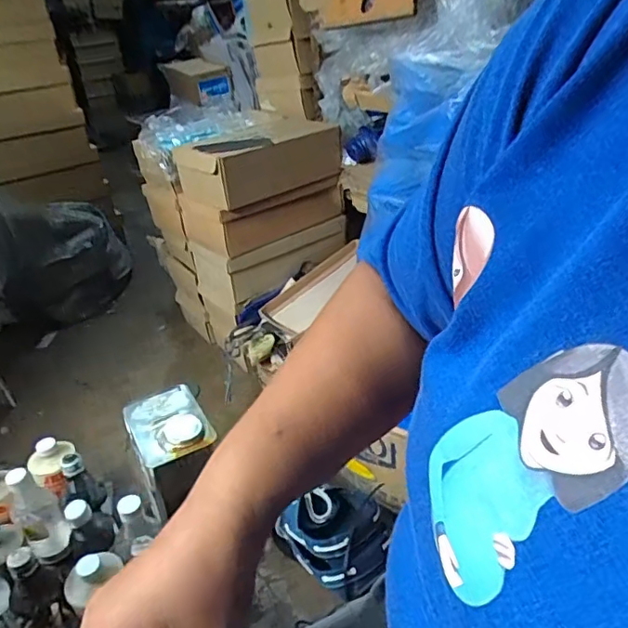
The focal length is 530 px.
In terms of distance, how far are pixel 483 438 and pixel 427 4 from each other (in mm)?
871

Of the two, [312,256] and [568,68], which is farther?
[312,256]

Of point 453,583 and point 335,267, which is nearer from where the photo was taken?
point 453,583

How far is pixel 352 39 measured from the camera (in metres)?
1.023

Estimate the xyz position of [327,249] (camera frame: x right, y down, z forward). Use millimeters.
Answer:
(31, -147, 1207)

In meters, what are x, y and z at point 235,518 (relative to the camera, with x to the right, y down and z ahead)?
(-0.040, 0.104, 0.268)

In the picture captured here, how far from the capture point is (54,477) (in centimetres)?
86.9

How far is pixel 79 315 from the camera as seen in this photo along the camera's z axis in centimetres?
152.2

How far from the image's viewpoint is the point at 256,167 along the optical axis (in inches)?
39.72

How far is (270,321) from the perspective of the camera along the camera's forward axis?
43.20 inches

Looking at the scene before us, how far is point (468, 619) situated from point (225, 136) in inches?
43.90

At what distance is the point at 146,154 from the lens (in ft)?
3.623

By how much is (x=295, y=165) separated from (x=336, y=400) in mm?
840

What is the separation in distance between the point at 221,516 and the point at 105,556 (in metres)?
0.545

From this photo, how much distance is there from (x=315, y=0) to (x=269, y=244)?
0.456m

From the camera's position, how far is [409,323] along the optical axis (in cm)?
33.0

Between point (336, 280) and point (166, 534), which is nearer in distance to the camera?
point (166, 534)

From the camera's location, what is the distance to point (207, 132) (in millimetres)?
1154

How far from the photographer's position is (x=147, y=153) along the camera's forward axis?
1099 mm

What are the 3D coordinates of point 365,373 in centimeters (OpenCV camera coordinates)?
(3.1, 3.6, 32.0)

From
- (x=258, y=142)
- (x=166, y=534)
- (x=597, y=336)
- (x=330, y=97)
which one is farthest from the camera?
(x=330, y=97)

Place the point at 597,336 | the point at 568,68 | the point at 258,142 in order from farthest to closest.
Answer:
the point at 258,142 → the point at 568,68 → the point at 597,336

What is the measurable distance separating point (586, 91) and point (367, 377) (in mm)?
191
